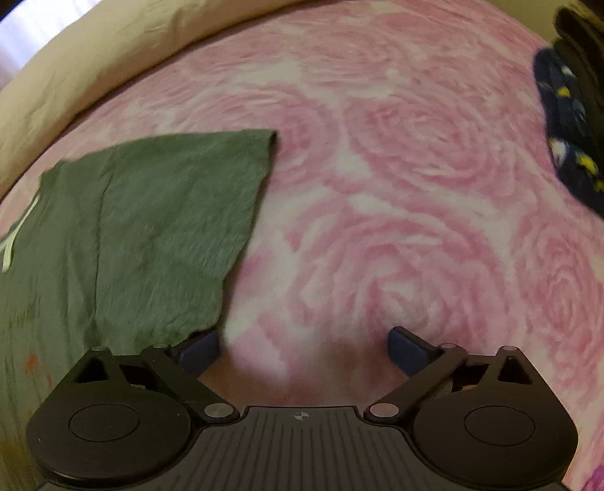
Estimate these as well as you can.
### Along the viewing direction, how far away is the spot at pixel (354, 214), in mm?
It's about 152 mm away.

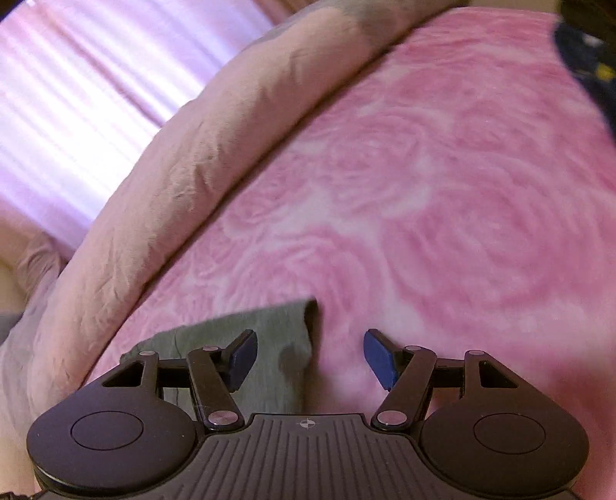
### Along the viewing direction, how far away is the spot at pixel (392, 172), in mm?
It's about 171 mm away.

